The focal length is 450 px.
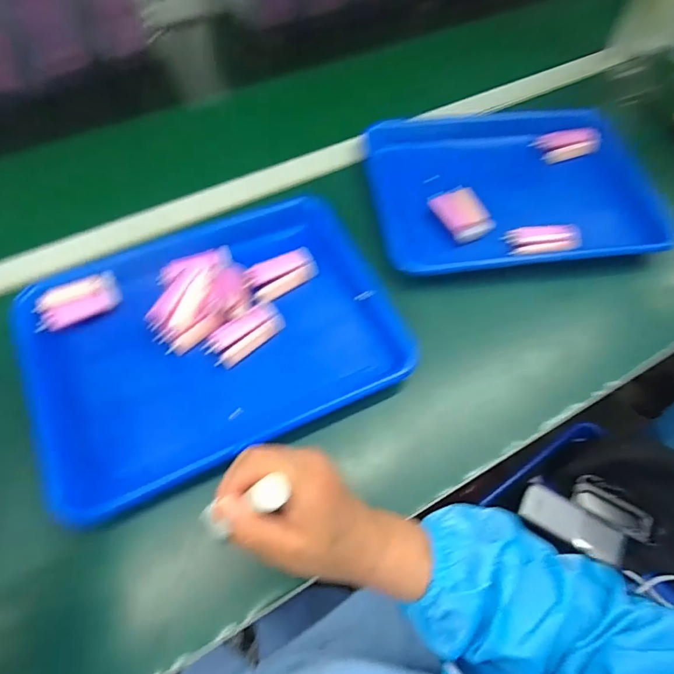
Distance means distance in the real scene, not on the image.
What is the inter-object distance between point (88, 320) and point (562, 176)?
0.597 metres

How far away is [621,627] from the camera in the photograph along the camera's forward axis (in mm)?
312

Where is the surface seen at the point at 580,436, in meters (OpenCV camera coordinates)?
(0.363, 0.149, 0.668)

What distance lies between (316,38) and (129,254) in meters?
0.538

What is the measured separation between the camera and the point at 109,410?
0.400 m

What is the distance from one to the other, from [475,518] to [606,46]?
81.4 cm

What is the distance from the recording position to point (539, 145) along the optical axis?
0.616 metres

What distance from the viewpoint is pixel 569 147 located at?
595 millimetres

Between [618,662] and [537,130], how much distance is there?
23.95 inches

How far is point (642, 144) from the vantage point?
27.98 inches

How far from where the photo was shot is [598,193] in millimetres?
558

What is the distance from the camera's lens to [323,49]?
0.770m

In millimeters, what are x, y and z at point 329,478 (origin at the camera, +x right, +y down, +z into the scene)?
(-5, 92, 290)

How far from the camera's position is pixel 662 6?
2.216 feet

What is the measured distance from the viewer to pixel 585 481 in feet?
2.048

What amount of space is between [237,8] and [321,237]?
0.499 metres

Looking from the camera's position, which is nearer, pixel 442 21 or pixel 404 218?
pixel 404 218

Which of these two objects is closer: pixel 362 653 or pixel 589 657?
pixel 589 657

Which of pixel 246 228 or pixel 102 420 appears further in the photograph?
pixel 246 228

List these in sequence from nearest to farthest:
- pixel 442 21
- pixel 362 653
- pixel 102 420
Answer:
pixel 102 420, pixel 362 653, pixel 442 21

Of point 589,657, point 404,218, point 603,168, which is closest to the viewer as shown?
point 589,657

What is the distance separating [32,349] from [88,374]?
2.33 inches

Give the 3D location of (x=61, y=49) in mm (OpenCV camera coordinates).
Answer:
(-406, -424, 660)
